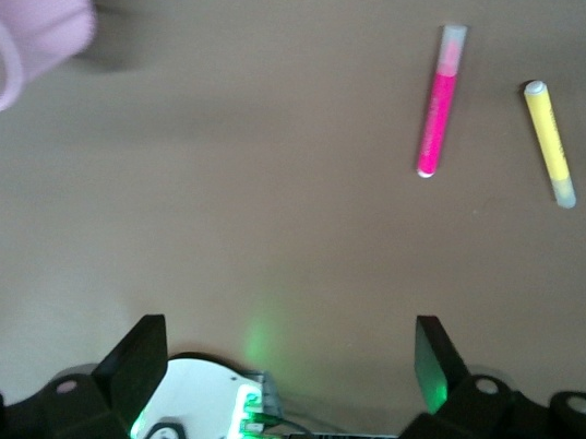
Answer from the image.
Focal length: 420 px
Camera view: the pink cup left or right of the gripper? left
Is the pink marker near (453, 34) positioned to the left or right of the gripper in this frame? right
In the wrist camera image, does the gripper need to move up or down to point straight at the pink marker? up
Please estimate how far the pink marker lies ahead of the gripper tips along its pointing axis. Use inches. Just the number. 6.4
